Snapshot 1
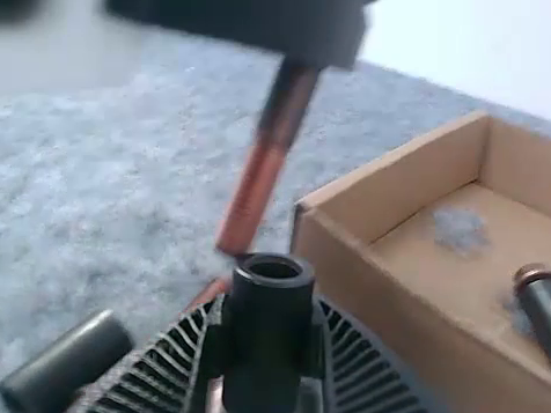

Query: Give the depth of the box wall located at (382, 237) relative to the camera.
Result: 23.0 cm
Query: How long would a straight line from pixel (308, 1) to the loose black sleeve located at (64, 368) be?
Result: 12.2 cm
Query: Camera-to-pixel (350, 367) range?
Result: 9.5 cm
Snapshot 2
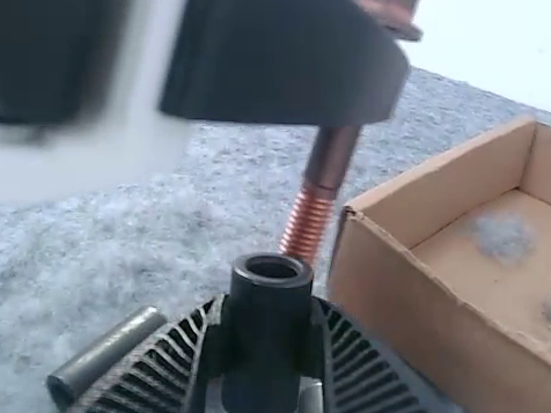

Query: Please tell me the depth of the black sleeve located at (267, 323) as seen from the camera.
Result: 11.0 cm
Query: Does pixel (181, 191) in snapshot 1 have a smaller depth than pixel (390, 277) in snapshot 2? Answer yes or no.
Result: no
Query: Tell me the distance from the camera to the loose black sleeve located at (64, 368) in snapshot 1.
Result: 14.9 cm
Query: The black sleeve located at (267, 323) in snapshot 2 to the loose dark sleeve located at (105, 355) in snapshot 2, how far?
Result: 6.5 cm
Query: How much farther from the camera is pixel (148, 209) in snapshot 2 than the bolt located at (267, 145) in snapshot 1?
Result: 12.4 cm
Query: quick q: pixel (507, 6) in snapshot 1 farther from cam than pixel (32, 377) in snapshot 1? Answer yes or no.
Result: yes
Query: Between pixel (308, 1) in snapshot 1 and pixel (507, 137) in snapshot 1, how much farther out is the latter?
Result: 18.2 cm
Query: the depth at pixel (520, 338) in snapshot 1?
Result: 19.1 cm
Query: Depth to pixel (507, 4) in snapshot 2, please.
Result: 37.8 cm
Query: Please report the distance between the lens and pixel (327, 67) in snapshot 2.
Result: 7.7 cm
